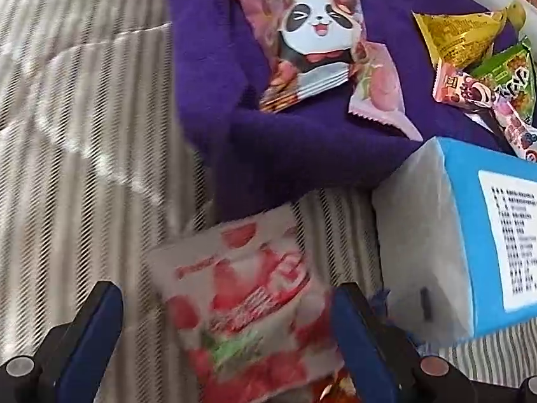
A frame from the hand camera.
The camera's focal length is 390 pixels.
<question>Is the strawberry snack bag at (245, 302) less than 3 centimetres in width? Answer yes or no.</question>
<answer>no</answer>
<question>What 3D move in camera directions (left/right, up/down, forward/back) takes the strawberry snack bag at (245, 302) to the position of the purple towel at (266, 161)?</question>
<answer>right: 0.8 centimetres, up: 5.2 centimetres, forward: 1.1 centimetres</answer>
